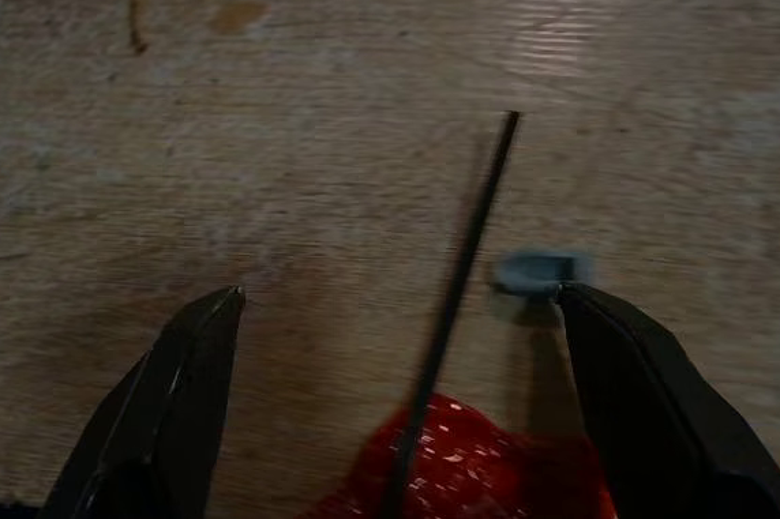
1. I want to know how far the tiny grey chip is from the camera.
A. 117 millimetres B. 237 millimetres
A.
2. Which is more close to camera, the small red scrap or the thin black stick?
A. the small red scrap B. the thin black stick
A.
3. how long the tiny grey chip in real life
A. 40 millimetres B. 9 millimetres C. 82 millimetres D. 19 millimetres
D.
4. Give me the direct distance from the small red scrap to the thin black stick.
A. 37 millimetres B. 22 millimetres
A.
